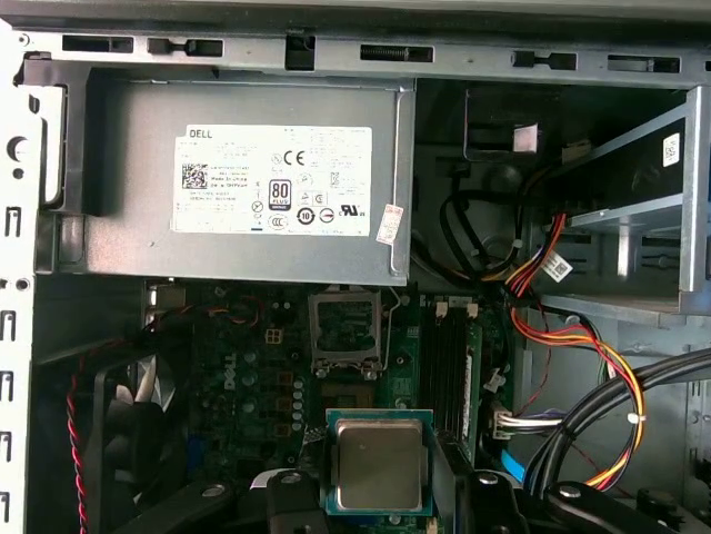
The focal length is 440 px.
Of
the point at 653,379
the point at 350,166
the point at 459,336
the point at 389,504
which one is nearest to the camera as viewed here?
the point at 389,504

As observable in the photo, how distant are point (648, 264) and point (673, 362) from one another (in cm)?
11.6

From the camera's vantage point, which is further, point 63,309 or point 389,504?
point 63,309

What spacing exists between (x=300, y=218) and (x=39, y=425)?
12.7cm

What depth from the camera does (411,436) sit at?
15.3 cm

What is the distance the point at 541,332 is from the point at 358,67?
0.668 ft

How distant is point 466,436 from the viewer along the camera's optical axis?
29.0 cm

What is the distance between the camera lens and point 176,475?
25.5cm

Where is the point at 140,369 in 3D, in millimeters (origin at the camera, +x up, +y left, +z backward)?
(-53, 117, -237)

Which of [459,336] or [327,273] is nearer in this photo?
[327,273]

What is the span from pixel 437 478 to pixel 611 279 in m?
0.250

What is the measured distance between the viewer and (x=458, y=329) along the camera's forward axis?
306 millimetres

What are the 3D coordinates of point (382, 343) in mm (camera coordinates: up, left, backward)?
(-50, -19, -314)

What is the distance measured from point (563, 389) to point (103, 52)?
0.333m

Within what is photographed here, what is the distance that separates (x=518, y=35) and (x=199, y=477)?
13.07 inches

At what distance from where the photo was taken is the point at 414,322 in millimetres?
314

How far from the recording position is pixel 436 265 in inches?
11.85

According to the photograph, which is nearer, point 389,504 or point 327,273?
point 389,504

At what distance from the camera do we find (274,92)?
0.564 ft

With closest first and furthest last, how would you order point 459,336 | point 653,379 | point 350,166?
point 350,166, point 653,379, point 459,336

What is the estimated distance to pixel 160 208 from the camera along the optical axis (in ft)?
0.568

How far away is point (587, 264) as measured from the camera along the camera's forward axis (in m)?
0.317

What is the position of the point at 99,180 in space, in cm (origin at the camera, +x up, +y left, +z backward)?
(3.6, 10.1, -17.2)
